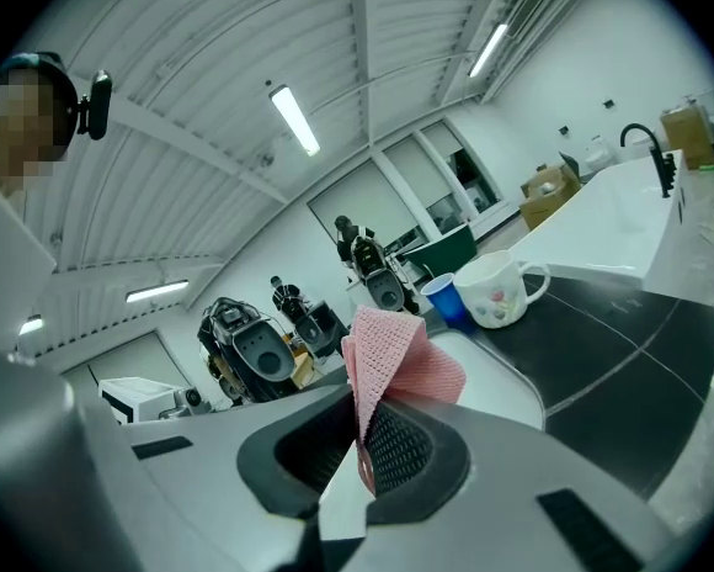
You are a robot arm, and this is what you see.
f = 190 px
Pixel (511, 348) or pixel (315, 223), which one's closer? -> pixel (511, 348)
Pixel (214, 224) or pixel (478, 306), which one's closer? -> pixel (478, 306)
What distance is pixel (286, 277) from the camera at? -> 3.67m
From where this photo was taken, how far away is pixel (399, 176)? -> 3.30m
Is pixel (292, 197) nearer than 1m to the camera or not? -> no
How far would I have to move to get from pixel (214, 224) to pixel (399, 176) in a straight line? -> 3.46m
